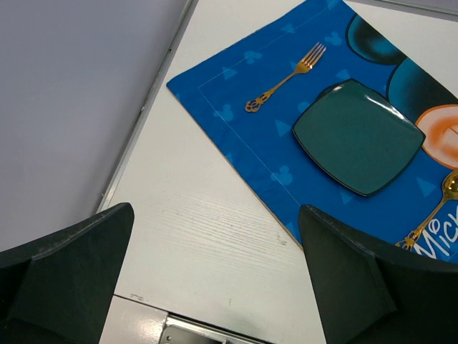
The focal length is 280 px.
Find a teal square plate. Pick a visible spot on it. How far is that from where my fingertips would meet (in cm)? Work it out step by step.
Where the fingertips would meet: at (215, 208), depth ≈ 14.9 cm
Teal square plate: at (363, 142), depth ≈ 47.6 cm
Forward = object depth - fingertip depth = 47.6 - 14.9 = 32.7 cm
Right of the fingertips ≈ 24.0 cm
Down from the fingertips ≈ -7.4 cm
Straight-line distance = √(forward² + right² + down²) = √(32.7² + 24.0² + (-7.4)²) = 41.2 cm
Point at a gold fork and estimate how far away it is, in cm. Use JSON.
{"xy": [310, 59], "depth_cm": 55.3}
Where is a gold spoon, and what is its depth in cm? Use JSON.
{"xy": [451, 182], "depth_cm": 45.9}
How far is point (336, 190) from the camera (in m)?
0.458
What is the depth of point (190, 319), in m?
0.399
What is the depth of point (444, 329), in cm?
5.5
